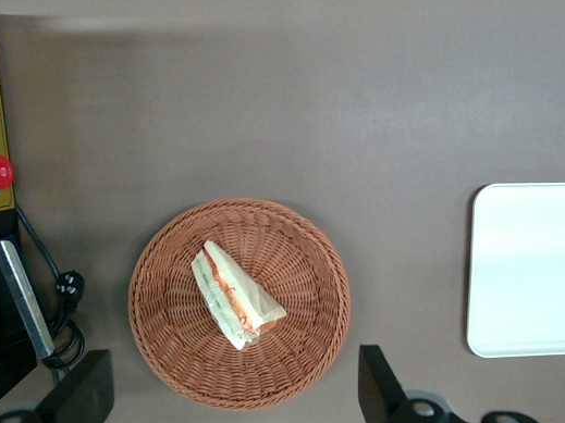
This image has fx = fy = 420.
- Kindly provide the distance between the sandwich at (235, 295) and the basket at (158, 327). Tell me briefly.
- Straight line: 0.148 meters.
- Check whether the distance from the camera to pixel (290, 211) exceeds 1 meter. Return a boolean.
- false
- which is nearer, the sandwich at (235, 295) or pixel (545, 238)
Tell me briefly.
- The sandwich at (235, 295) is in front.
